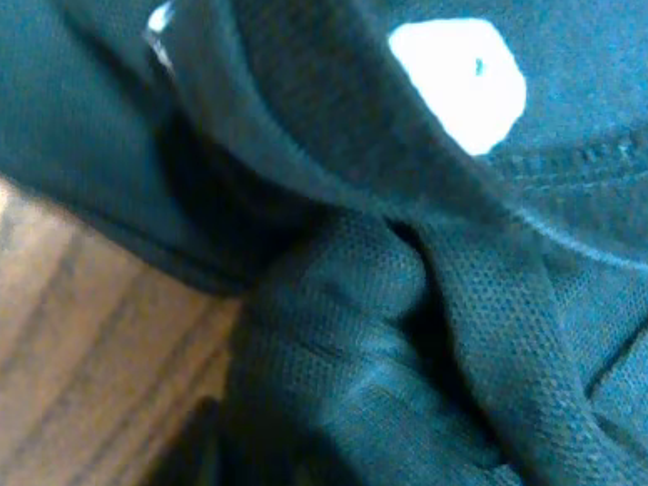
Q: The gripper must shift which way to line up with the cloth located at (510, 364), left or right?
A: Going by the photo, right.
